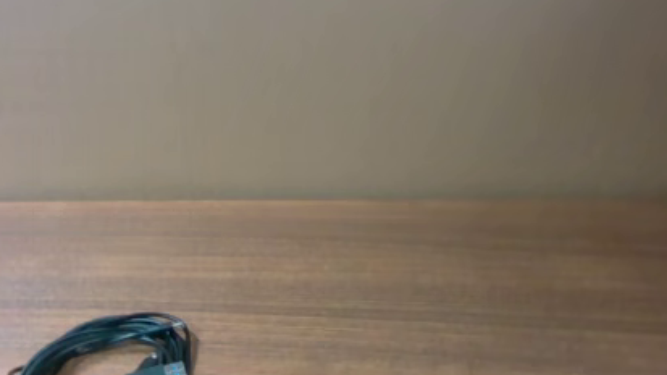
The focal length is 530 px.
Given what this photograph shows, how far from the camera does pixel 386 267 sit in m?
0.49

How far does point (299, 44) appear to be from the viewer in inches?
23.13

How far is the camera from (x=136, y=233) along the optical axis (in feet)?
1.88

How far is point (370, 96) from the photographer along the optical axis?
60.5 cm

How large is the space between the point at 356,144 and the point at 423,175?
90 mm

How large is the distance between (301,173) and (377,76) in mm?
147

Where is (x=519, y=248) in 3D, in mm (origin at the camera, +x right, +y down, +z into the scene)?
(183, 60, 518)

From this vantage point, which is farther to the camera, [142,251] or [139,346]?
[142,251]

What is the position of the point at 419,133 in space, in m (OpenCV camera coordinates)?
(0.099, -0.062, 0.618)

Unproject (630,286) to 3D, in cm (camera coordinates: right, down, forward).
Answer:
(25.6, 8.6, 45.1)

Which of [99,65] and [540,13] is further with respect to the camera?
[99,65]

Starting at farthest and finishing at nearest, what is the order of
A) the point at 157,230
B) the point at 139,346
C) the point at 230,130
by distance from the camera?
the point at 230,130 → the point at 157,230 → the point at 139,346

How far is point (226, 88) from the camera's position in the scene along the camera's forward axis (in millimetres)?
612

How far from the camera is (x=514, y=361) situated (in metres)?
0.37

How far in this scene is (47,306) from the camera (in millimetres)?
447

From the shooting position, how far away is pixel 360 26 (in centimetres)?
57.7

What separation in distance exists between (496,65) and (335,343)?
0.36 meters

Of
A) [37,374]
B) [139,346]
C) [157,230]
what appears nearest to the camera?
[37,374]

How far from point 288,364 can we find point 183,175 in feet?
1.17

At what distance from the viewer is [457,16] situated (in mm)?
567

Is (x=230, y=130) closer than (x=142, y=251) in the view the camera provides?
No

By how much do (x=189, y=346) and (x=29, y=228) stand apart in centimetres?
32.6

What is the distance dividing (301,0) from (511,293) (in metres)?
0.37
